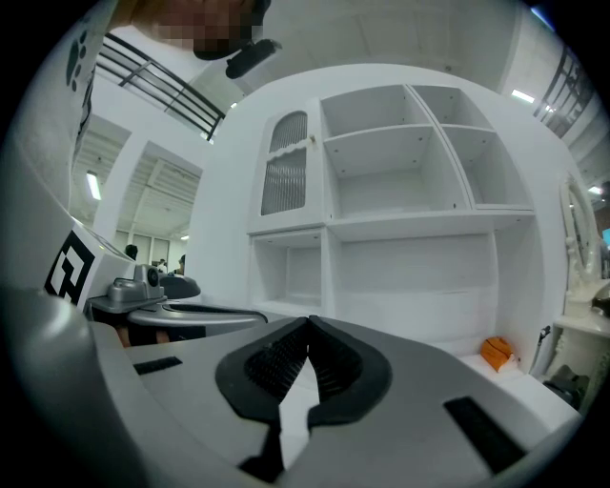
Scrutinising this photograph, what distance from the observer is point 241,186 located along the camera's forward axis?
1.06 meters

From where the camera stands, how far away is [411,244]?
0.51 m

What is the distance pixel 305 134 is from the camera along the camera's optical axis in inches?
19.89

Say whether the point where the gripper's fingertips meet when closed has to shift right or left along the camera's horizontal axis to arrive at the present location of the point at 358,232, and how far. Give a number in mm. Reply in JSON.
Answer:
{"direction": "right", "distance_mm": 185}

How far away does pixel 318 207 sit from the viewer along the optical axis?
0.41 meters

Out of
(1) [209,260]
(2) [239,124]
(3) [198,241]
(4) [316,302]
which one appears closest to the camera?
(4) [316,302]

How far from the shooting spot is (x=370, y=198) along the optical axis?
613 millimetres

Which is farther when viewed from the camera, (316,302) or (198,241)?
(198,241)

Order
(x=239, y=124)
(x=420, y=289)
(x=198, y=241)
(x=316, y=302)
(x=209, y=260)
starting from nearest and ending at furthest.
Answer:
(x=420, y=289) < (x=316, y=302) < (x=209, y=260) < (x=198, y=241) < (x=239, y=124)

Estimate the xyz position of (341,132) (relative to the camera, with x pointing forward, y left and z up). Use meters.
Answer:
(0.707, -0.214, 0.655)

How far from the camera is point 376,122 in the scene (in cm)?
60.2

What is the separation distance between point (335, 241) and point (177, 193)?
3.55m

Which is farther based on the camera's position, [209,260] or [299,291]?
[209,260]

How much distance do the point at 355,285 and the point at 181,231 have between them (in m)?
5.69

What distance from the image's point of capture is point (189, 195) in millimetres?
2508

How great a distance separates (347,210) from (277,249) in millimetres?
373

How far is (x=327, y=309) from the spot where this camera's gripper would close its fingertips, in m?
0.31

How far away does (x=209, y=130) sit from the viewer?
1785mm

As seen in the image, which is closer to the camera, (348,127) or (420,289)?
(420,289)

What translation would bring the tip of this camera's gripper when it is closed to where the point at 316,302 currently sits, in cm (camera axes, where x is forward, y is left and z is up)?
(52.2, -6.0, -21.2)

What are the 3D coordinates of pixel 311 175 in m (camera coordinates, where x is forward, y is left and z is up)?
(0.449, -0.020, 0.227)

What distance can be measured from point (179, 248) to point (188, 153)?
4.47 m

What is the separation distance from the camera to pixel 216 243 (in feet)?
3.55

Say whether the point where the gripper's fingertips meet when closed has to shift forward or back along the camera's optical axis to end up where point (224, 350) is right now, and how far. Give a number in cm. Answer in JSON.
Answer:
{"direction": "back", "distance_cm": 5.3}

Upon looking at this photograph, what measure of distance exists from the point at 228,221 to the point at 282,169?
0.75 m

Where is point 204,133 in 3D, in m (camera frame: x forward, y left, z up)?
(1.718, 1.646, 1.812)

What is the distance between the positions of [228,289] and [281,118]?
110.9 centimetres
